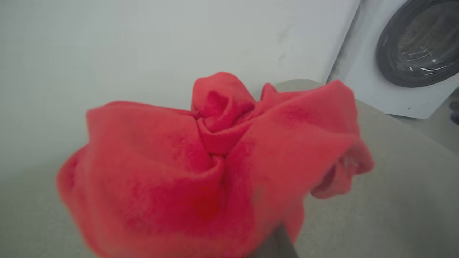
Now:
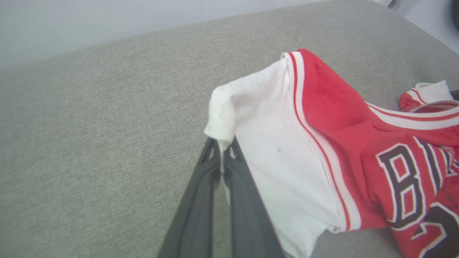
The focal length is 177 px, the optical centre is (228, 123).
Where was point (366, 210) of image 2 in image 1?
out of view
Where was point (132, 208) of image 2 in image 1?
out of view
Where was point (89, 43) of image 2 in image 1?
[73, 141]
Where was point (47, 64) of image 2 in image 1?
[33, 174]
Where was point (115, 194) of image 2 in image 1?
out of view
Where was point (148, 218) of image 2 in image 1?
out of view
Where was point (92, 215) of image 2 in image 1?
out of view
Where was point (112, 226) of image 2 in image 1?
out of view
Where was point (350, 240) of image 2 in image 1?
out of view
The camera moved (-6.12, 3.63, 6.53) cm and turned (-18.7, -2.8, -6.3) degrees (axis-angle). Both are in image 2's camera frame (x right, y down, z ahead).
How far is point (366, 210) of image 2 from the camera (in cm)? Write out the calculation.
Same point in image 1: out of view, so can't triangulate
Depth ≈ 14.0 cm
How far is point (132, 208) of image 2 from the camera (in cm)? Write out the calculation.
Same point in image 1: out of view, so can't triangulate
Depth ≈ 14.4 cm
